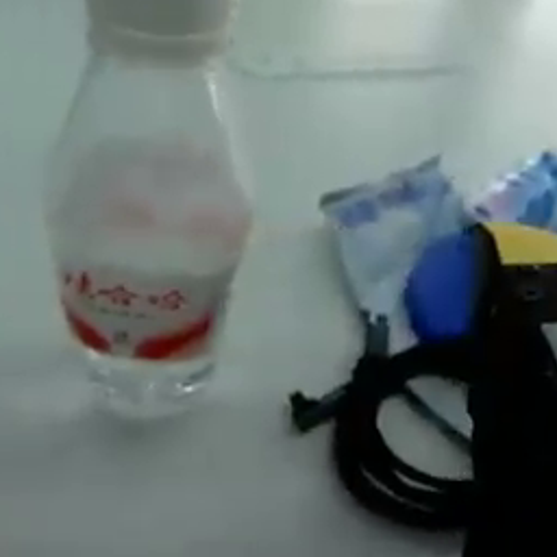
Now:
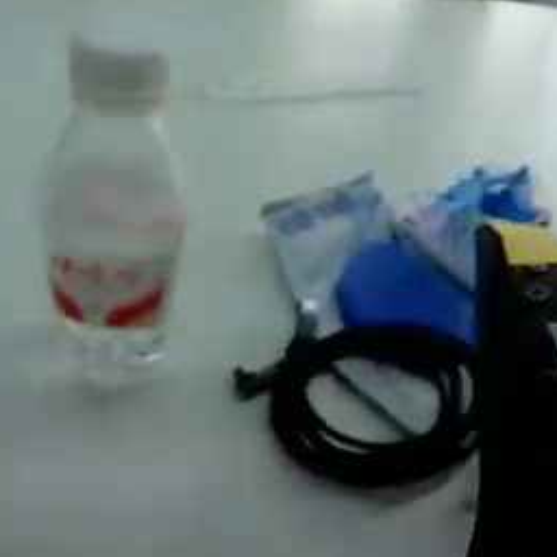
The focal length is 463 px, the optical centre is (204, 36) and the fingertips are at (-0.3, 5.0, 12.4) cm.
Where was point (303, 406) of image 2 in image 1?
[373, 436]
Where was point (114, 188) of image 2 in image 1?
[146, 165]
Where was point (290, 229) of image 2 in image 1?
[353, 221]
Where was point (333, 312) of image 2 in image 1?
[404, 321]
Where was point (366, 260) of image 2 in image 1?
[437, 257]
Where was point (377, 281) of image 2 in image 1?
[451, 283]
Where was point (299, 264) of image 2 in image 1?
[362, 262]
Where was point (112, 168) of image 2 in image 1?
[143, 141]
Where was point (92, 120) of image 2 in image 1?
[117, 73]
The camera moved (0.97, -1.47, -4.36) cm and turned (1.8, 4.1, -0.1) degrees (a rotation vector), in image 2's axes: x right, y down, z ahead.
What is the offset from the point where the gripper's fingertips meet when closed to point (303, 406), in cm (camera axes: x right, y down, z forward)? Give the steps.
Match in image 1: (373, 436)
Lens distortion: too large to triangulate
Estimated depth ~ 16.2 cm
Right of the camera ~ 4.6 cm
Down from the camera ~ 17.4 cm
Offset = (right, down, depth) - fingertips = (4.6, 17.4, 16.2) - (-0.3, 5.0, 12.4) = (4.9, 12.4, 3.8) cm
If I closed now, would that point be between the fingertips? no
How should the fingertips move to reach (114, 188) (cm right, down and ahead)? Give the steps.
Match in image 1: (146, 165)
Lens distortion: small
With the camera's turn undone = (146, 165) rotated by (-1.8, -4.1, 0.1) degrees = (111, 182)
Shift in y = 182 - 188 = -6 px, too small to triangulate
Estimated depth ~ 13.6 cm
Right of the camera ~ -2.8 cm
Down from the camera ~ 4.7 cm
Offset = (right, down, depth) - fingertips = (-2.8, 4.7, 13.6) - (-0.3, 5.0, 12.4) = (-2.5, -0.3, 1.2) cm
If I closed now, would that point be between the fingertips? maybe
